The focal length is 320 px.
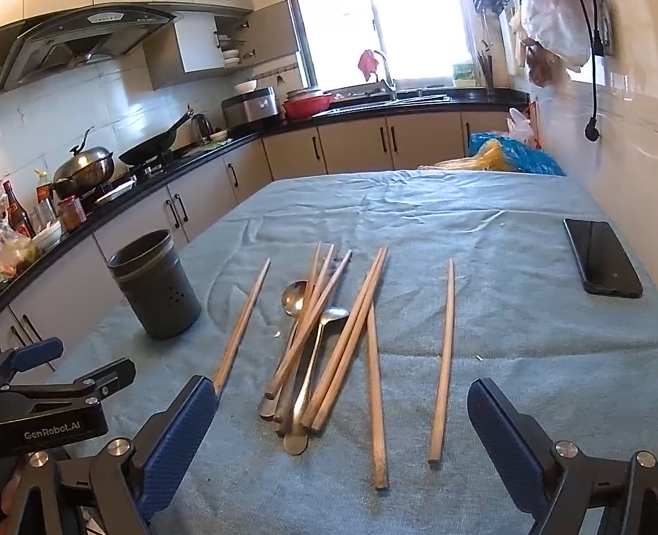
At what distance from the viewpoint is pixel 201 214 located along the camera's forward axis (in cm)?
137.1

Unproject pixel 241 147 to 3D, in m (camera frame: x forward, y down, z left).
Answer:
(1.592, -0.641, 0.466)

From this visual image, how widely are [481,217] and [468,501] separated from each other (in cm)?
37.5

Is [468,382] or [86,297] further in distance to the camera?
[86,297]

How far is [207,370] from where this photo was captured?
0.272m

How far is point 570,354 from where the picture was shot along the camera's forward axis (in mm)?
198

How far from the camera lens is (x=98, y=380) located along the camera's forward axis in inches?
5.96

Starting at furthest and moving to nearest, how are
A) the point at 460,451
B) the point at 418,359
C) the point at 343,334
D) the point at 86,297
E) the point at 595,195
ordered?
1. the point at 86,297
2. the point at 595,195
3. the point at 343,334
4. the point at 418,359
5. the point at 460,451

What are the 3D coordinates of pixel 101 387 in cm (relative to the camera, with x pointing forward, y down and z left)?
(14.8, 6.9, 13.7)

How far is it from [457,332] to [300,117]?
5.985 ft

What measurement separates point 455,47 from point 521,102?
0.783 meters

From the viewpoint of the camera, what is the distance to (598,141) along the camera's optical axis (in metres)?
0.506

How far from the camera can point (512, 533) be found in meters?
0.107

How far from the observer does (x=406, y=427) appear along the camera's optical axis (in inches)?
7.44

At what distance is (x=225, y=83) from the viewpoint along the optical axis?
212.2 centimetres

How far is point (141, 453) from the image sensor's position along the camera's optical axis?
0.064m

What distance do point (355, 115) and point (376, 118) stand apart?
0.106 m

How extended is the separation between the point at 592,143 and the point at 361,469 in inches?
33.07

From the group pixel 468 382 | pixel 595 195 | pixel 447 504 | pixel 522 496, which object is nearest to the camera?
pixel 522 496

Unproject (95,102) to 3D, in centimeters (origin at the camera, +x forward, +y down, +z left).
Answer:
(120.3, -89.0, 123.1)

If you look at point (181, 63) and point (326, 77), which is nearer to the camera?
point (181, 63)

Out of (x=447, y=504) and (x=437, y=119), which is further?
(x=437, y=119)

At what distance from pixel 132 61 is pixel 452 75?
6.386 ft
